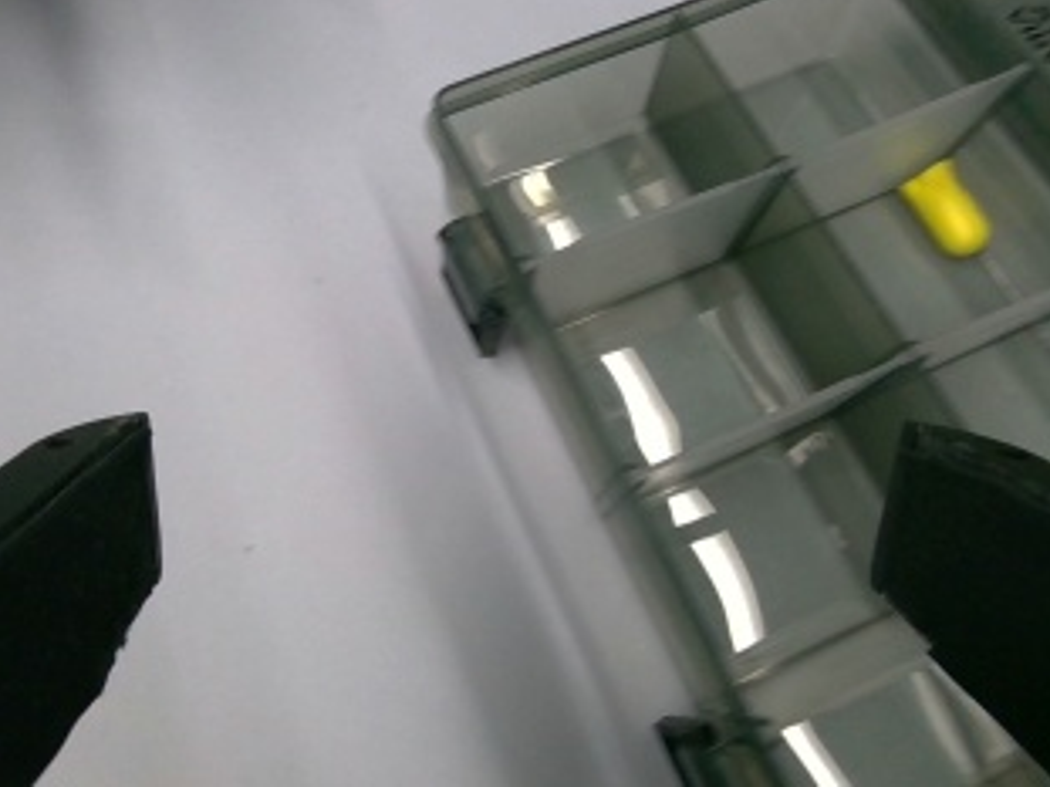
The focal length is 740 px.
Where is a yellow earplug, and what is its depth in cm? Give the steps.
Pixel: (947, 207)
Edges: (924, 174), (974, 255)
Span in pixels = sqrt((974 - 924)^2 + (255 - 174)^2) = 95 px
Actual span: about 2.4 cm
Distance = focal length * actual span / span in pixels = 740 * 2.4 / 95 = 18.7 cm
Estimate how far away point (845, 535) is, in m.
0.173
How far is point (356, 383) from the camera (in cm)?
19.3
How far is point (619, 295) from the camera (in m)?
0.189
